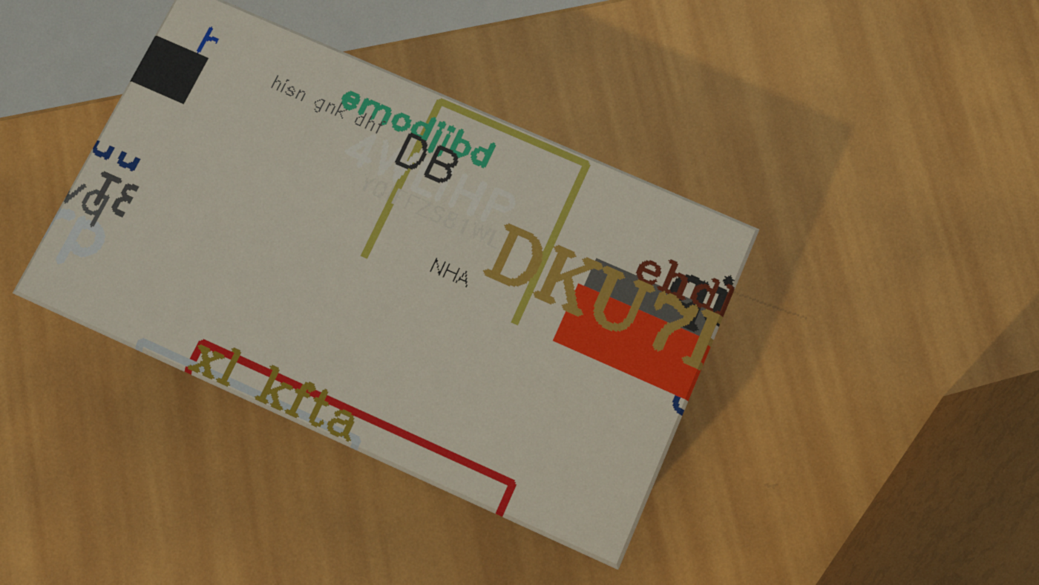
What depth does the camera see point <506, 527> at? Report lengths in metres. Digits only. 0.268
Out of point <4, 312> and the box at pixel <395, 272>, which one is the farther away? point <4, 312>
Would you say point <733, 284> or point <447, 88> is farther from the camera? point <447, 88>
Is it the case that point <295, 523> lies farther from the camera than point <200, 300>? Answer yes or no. Yes.
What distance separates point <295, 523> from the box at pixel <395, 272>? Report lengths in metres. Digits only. 0.090
